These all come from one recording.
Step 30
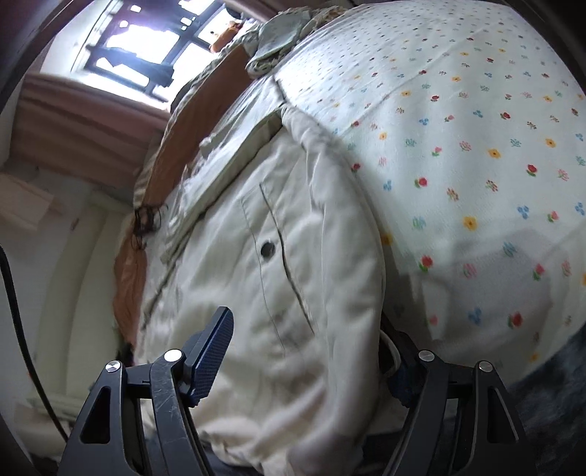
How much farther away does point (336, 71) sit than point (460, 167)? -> The gap is 5.0 inches.
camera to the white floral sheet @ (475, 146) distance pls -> Around 3.5 inches.
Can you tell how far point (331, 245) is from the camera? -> I'd estimate 4.4 inches.
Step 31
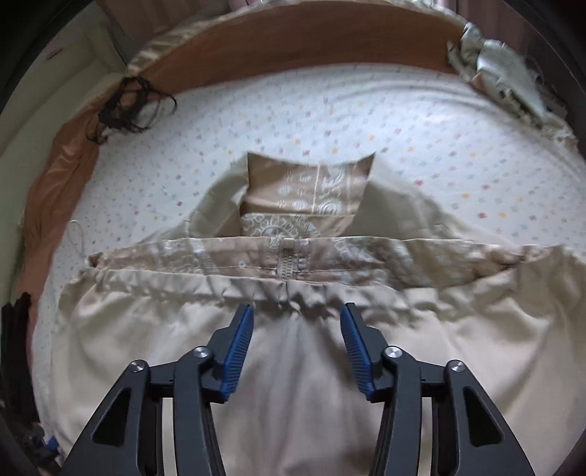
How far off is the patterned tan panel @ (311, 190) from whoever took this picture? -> Roughly 7.6 inches from the viewpoint.
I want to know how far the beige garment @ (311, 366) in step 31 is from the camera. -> Maybe 5.0 inches.
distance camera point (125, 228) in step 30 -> Roughly 55.9 inches from the viewpoint.
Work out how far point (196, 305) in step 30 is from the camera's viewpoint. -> Close to 8.8 inches.
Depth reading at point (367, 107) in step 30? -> 6.2 inches from the camera.
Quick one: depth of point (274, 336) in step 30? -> Roughly 6.0 inches from the viewpoint.
